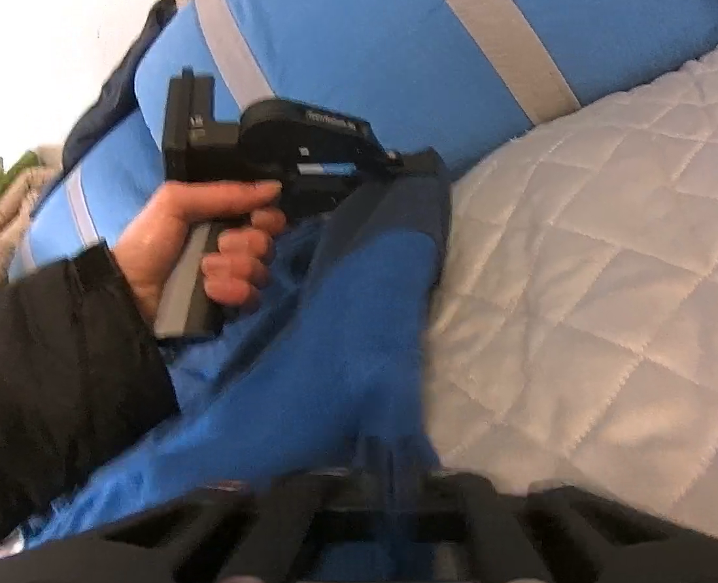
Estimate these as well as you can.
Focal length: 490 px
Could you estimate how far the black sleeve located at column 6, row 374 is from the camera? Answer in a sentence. The depth of the black sleeve located at column 6, row 374 is 20.9cm.
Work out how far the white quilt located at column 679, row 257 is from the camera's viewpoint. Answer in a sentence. The z-distance from the camera to the white quilt located at column 679, row 257 is 16.5cm.
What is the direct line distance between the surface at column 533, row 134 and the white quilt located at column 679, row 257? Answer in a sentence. A straight line from the surface at column 533, row 134 to the white quilt located at column 679, row 257 would be 19.1cm long.
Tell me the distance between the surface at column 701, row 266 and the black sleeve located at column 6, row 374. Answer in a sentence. The surface at column 701, row 266 and the black sleeve located at column 6, row 374 sit about 32.8cm from each other.
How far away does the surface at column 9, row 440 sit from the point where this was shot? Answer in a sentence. Looking through the camera, the surface at column 9, row 440 is about 20.2cm away.
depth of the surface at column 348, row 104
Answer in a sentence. In this image, the depth of the surface at column 348, row 104 is roughly 39.4cm.
